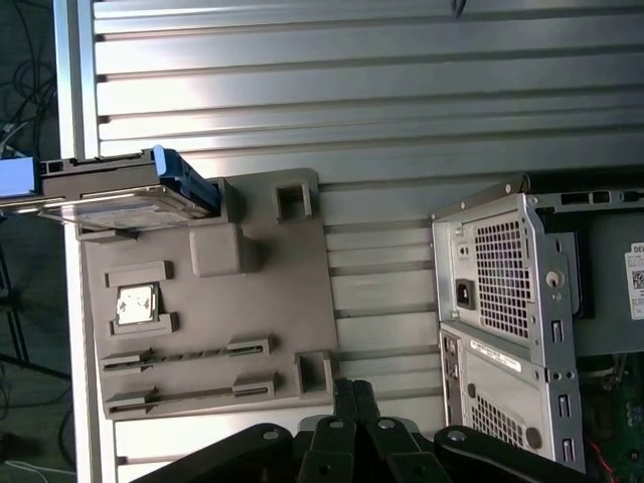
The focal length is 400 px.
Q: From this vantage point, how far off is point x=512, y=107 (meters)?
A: 0.384 meters
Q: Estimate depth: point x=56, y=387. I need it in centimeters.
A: 117.3 centimeters
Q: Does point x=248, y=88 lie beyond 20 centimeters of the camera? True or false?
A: True
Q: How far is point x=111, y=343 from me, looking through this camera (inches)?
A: 14.1 inches
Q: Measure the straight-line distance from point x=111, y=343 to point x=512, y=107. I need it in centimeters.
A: 43.9 centimeters
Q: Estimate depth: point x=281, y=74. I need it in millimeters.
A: 379 millimeters
